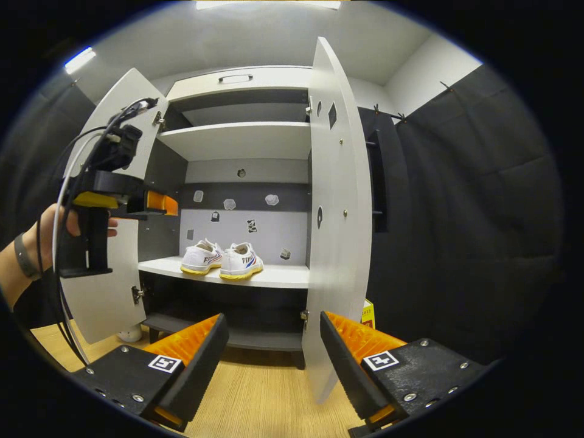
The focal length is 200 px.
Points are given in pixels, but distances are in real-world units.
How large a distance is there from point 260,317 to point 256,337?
13.3 centimetres

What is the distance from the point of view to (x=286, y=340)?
41.4 centimetres

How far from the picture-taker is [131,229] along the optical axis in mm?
390

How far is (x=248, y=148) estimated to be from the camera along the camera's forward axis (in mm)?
642

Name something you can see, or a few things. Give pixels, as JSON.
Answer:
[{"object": "wooden floor", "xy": [258, 401]}]

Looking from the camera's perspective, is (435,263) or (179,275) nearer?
(179,275)

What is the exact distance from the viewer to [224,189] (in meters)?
0.730

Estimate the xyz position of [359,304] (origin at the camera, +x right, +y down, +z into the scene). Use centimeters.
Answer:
(7.0, 9.5, 16.8)

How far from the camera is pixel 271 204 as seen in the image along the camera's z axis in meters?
0.739

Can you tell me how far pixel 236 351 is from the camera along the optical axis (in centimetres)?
46.3

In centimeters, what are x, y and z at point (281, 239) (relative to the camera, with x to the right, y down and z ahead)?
(-3.7, 8.7, 72.5)

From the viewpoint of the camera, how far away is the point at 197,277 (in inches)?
16.46

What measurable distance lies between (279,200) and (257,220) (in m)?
0.123

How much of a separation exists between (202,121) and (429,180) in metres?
1.118

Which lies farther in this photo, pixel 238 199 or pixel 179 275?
pixel 238 199

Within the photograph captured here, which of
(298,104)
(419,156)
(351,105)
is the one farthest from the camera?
(419,156)

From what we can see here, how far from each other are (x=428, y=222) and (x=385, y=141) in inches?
22.78

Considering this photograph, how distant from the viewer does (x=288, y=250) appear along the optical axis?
722 millimetres
